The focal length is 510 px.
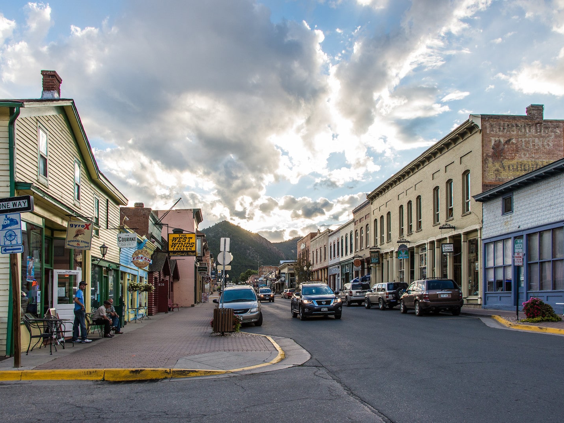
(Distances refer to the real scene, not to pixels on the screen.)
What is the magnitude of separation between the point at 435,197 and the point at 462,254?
5.55m

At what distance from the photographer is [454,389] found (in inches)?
277

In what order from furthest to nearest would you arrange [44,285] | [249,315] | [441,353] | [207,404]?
[249,315] → [44,285] → [441,353] → [207,404]

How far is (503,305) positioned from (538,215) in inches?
204

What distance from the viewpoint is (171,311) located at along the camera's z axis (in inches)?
1388

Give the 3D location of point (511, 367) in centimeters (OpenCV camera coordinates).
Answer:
(389, 265, 855)

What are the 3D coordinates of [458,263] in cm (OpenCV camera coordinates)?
(1102, 324, 3154)

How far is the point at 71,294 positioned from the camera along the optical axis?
50.0 feet

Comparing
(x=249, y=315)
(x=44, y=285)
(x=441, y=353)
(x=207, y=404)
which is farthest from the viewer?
(x=249, y=315)

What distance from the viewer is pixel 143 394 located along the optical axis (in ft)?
24.3

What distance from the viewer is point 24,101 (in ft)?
38.1

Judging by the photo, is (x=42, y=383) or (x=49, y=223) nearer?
(x=42, y=383)

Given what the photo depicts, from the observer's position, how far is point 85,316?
13.9m

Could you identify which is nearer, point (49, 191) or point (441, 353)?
point (441, 353)

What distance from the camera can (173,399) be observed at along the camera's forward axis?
22.9 ft

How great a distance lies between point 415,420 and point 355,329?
11.3m

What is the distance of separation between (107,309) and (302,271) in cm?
6253

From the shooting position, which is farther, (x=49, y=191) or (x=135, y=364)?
(x=49, y=191)

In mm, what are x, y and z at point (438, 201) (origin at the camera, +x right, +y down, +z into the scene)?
(10569, -706, 34110)

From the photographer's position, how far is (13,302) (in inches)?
362

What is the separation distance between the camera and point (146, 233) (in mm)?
27987

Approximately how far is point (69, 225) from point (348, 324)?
10.5m

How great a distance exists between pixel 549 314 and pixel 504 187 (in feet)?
29.5
